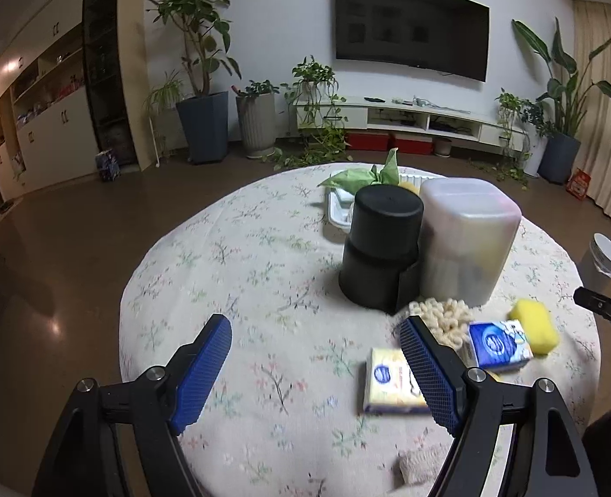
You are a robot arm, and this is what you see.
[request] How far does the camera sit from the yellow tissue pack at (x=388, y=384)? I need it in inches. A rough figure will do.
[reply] 7 inches
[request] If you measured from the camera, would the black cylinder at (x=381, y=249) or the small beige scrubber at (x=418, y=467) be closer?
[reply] the small beige scrubber
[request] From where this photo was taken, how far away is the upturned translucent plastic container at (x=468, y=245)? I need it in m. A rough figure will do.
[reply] 0.22 metres
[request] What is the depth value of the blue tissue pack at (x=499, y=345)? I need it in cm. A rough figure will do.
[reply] 20 centimetres
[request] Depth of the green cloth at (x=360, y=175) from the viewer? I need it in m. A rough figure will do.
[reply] 0.41 metres
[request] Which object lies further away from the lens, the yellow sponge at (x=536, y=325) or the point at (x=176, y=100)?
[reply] the point at (x=176, y=100)
